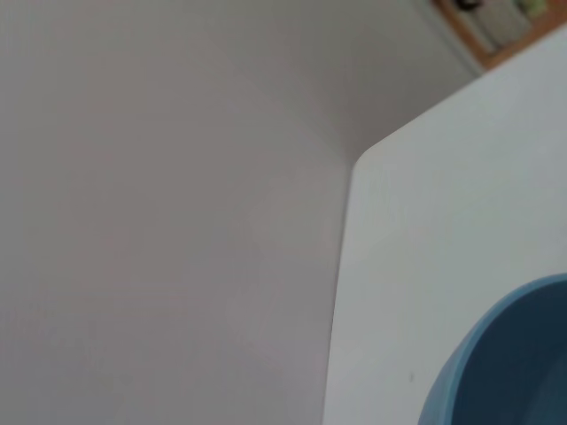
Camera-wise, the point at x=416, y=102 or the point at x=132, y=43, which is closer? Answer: the point at x=132, y=43
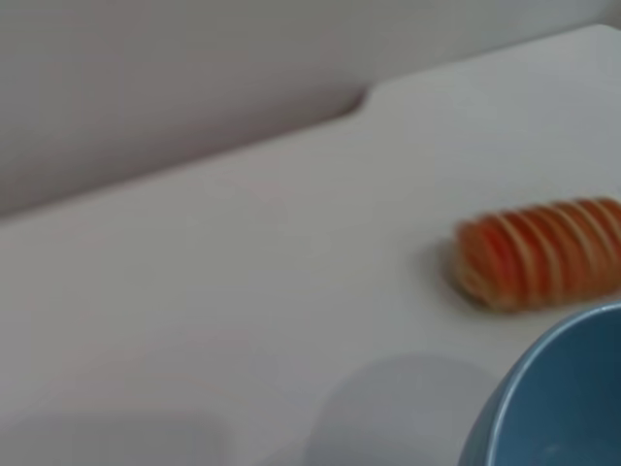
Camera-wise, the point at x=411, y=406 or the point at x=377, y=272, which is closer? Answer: the point at x=411, y=406
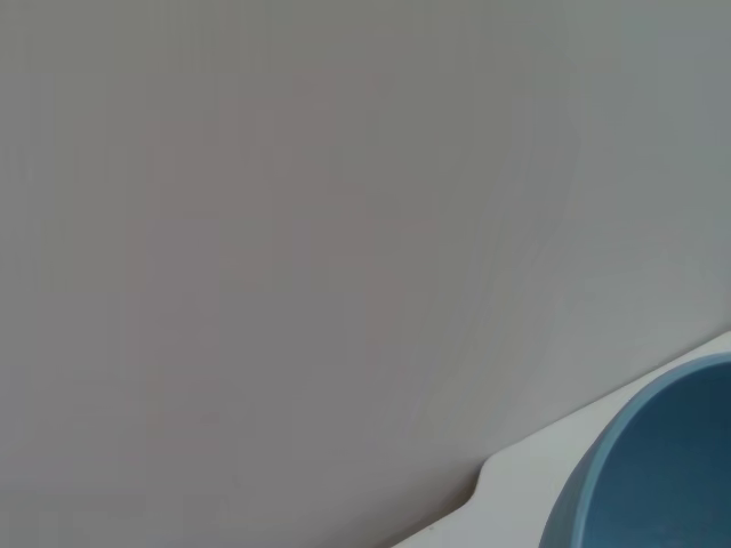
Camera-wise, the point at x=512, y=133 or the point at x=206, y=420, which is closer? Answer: the point at x=206, y=420
